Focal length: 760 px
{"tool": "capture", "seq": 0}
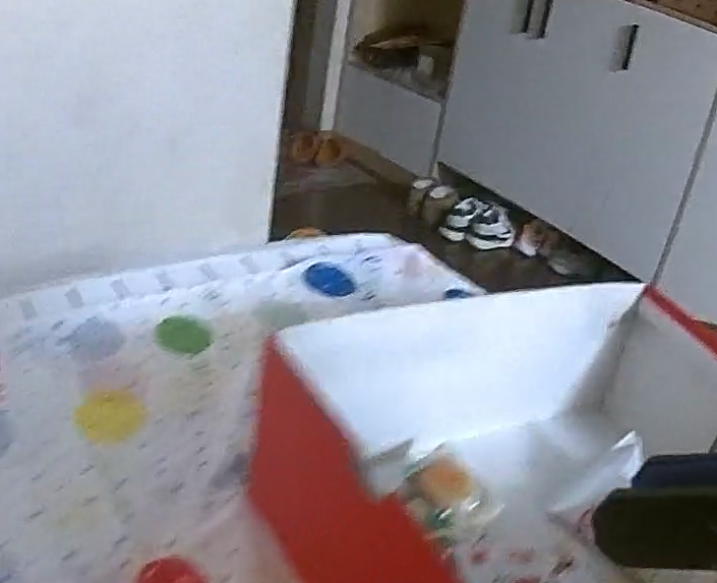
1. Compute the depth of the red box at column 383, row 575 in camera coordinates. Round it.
28 centimetres
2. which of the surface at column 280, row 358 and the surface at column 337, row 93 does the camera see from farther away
the surface at column 337, row 93
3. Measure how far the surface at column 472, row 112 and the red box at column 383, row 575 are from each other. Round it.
246 centimetres
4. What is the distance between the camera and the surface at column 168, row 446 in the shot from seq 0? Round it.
43 centimetres
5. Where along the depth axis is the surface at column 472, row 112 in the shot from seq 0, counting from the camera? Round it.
260 centimetres
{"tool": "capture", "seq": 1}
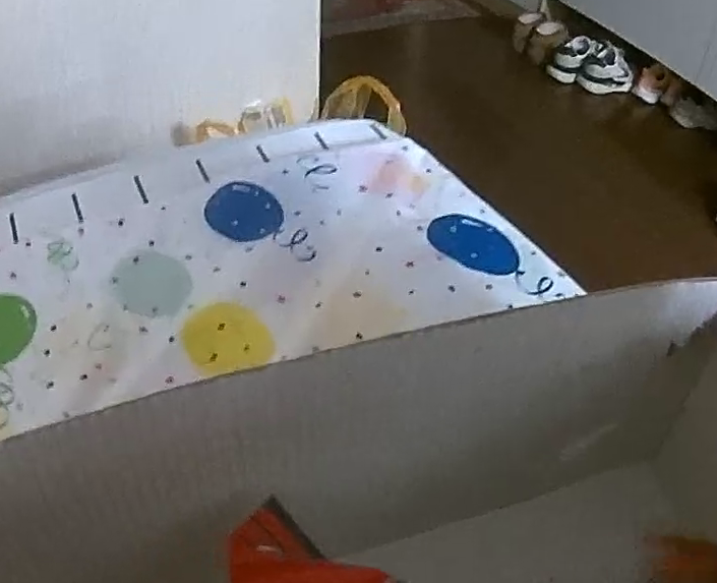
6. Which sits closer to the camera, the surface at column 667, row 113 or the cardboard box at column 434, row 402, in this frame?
the cardboard box at column 434, row 402
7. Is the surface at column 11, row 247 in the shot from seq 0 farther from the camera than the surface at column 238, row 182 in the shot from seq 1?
yes
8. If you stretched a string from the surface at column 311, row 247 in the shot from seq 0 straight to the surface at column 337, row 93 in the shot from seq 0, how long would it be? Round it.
260 centimetres
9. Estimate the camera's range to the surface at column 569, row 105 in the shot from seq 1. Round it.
211 centimetres
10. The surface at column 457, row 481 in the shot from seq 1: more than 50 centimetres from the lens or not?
no
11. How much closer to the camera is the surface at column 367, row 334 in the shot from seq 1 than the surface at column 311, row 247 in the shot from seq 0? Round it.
34 centimetres
